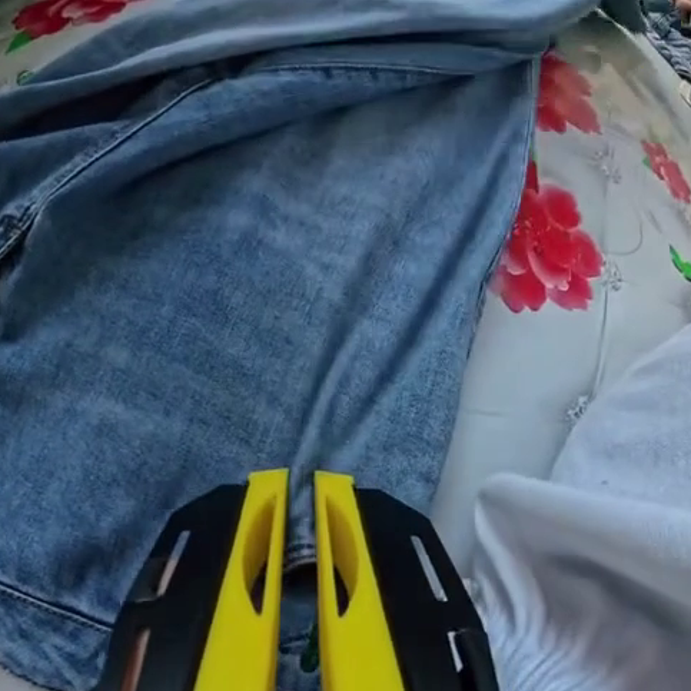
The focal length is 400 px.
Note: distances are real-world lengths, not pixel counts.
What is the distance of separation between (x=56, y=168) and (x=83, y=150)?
1.4cm

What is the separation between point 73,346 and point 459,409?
17.1 cm

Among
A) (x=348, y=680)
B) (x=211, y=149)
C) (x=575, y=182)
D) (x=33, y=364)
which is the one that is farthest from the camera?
(x=575, y=182)

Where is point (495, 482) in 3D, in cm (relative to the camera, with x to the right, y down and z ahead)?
(6.9, 5.8, 16.8)

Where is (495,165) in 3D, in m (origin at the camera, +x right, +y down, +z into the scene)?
(0.087, -0.110, 0.227)

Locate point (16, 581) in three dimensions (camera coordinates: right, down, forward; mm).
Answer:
(-123, 77, 98)

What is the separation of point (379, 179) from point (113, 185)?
0.406ft

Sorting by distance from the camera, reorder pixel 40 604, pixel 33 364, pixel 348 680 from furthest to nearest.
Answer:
pixel 33 364 → pixel 40 604 → pixel 348 680

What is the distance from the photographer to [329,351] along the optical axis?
0.170 meters

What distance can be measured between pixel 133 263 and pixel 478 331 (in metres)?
0.163

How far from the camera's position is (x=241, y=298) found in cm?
16.7

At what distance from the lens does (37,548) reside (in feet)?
0.348

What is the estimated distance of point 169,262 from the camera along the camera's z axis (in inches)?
6.50

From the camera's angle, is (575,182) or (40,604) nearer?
(40,604)

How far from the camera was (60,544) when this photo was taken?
0.110 metres

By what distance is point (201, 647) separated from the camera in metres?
0.055

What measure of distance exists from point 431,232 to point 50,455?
19.5 cm

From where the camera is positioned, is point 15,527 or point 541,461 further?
point 541,461

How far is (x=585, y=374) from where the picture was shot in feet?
0.684

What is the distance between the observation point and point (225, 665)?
52mm

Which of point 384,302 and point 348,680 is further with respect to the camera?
point 384,302

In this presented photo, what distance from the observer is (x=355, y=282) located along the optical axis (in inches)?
7.20
